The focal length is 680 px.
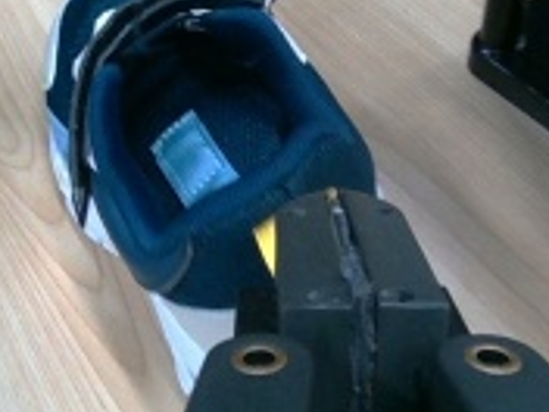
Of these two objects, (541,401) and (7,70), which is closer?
(541,401)

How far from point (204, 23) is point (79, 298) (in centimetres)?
11.6

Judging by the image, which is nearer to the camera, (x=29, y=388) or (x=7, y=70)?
(x=29, y=388)

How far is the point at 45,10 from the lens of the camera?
362mm

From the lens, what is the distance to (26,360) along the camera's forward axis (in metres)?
0.242

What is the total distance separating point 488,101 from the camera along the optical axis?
0.929 ft

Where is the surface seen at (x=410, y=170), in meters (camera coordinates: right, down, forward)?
(0.054, -0.014, 0.268)

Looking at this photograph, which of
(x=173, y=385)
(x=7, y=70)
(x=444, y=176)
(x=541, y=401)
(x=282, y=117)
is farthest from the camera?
(x=7, y=70)

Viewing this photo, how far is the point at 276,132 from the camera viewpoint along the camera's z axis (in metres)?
0.192

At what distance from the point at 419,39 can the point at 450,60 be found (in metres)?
0.020

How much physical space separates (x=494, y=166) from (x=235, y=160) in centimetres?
12.1

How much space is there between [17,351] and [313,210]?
0.585 feet

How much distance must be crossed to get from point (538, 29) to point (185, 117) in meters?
0.170

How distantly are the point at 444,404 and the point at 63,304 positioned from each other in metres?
0.211

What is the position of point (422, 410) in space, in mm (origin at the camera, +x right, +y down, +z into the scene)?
(17, 23, 76)

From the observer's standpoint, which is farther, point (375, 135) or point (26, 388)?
point (375, 135)

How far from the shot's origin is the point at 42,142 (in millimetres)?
304

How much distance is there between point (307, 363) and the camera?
69 mm

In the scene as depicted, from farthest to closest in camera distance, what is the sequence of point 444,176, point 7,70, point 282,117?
point 7,70 > point 444,176 > point 282,117

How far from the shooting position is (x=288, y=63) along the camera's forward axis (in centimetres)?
18.9

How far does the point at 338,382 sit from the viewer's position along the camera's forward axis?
7.7cm

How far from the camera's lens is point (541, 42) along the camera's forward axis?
0.924ft

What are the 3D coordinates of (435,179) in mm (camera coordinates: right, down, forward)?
(62, -10, 264)
